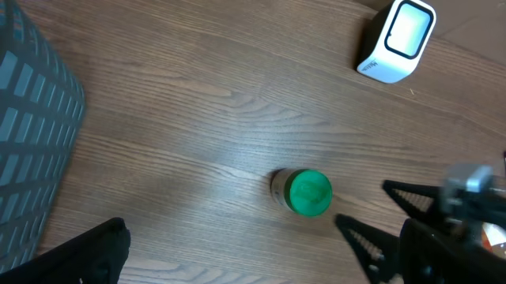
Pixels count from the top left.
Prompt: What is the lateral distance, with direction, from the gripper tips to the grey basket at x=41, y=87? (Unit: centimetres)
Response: It comes to 18.9 centimetres left.

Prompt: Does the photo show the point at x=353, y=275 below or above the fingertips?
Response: The point at x=353, y=275 appears below the fingertips in the photo.

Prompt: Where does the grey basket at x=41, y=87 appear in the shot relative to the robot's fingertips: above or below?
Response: The grey basket at x=41, y=87 appears above the robot's fingertips in the shot.

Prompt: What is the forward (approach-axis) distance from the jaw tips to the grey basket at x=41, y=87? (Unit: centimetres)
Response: About 15.2 centimetres, forward only.

